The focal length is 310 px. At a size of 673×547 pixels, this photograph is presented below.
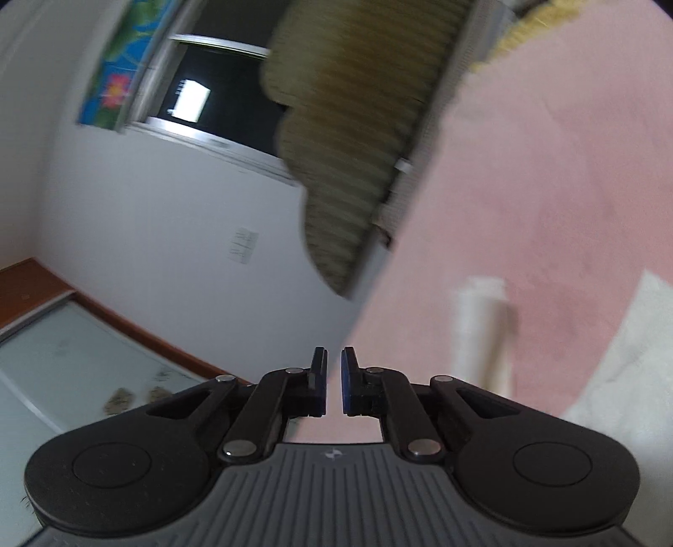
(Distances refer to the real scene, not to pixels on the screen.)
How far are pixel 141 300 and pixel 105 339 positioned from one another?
0.415m

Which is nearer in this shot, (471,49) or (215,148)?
(471,49)

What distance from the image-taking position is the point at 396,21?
4.142 feet

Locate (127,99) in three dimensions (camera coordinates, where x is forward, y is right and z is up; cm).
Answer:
(147.7, -141.7, 123.3)

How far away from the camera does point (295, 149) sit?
1497 millimetres

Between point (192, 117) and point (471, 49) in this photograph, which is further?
point (192, 117)

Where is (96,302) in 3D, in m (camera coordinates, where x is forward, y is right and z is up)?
(1.833, -1.809, -0.111)

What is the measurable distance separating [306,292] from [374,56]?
4.360 feet

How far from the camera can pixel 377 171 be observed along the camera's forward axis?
1.498 meters

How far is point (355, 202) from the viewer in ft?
5.082

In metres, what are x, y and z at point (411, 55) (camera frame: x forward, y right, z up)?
(1.321, 0.358, 1.208)

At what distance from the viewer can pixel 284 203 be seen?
63.70 inches

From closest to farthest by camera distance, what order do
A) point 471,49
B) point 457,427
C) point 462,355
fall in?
1. point 457,427
2. point 462,355
3. point 471,49

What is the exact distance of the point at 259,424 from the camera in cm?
6.7

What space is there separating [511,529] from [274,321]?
1.817 meters

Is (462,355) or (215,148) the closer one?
(462,355)

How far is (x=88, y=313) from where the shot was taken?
1.821 m

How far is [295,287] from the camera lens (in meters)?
1.730

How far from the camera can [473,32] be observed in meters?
1.123

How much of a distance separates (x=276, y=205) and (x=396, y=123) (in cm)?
75.0

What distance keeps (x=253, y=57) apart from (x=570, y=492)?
205.5 cm

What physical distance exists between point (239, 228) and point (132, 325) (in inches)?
42.88

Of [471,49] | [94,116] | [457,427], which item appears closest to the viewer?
[457,427]
